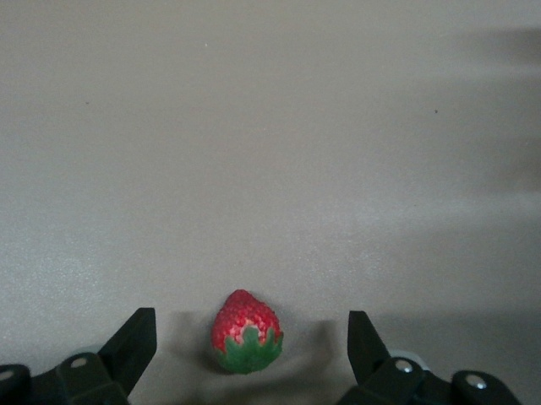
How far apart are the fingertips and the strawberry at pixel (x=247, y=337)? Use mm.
30 mm
